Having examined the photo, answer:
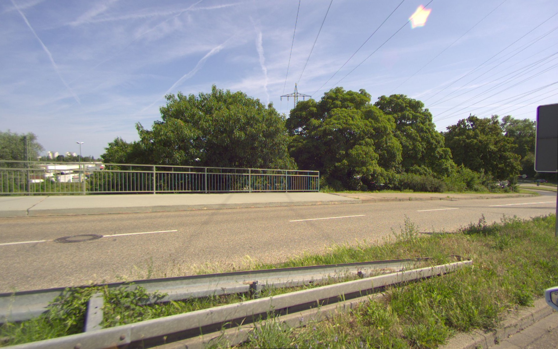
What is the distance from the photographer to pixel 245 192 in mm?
16896

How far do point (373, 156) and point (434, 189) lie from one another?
6388 millimetres

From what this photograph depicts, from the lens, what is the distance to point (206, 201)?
38.5 ft

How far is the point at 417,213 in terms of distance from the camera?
441 inches

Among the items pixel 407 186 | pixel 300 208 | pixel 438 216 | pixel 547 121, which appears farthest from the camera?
pixel 407 186

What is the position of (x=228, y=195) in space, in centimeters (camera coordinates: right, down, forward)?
(-255, 89, 1385)

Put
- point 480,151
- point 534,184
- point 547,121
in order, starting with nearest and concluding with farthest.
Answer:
point 547,121 < point 480,151 < point 534,184

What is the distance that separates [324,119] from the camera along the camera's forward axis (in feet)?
83.6

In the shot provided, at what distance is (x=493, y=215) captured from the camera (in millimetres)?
10905

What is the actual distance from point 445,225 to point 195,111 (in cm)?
1295

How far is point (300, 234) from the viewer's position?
6.79 m

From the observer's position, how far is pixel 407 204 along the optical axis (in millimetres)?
14889

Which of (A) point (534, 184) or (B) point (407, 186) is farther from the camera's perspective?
(A) point (534, 184)

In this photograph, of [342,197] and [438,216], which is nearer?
[438,216]

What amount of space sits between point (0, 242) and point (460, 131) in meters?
48.0

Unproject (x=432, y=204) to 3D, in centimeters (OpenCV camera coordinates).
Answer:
(815, 145, 1537)

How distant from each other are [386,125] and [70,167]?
76.5 feet

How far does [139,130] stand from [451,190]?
2874 centimetres

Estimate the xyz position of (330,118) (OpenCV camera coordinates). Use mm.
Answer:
(4251, -4821, 24827)

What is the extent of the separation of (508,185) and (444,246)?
6169 centimetres

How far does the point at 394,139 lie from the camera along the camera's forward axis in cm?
2791

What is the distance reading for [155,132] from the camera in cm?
1267

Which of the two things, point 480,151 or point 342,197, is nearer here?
point 342,197
